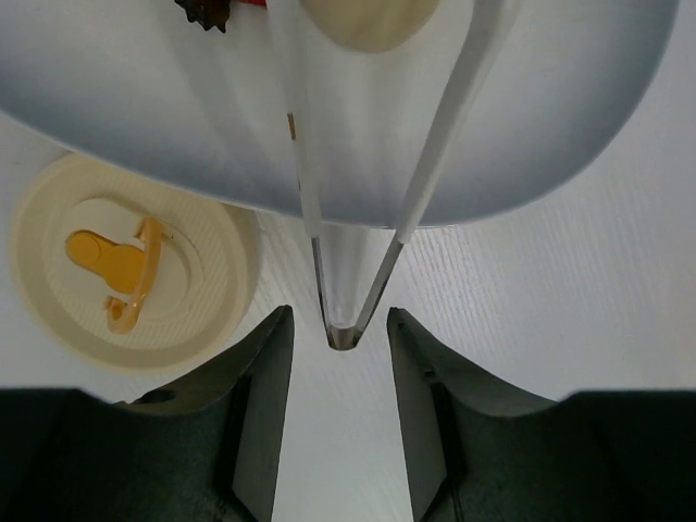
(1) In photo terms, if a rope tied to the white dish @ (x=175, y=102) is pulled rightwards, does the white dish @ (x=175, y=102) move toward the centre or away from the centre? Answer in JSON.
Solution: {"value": "toward the centre"}
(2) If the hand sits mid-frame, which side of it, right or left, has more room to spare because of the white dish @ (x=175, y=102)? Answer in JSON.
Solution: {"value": "right"}
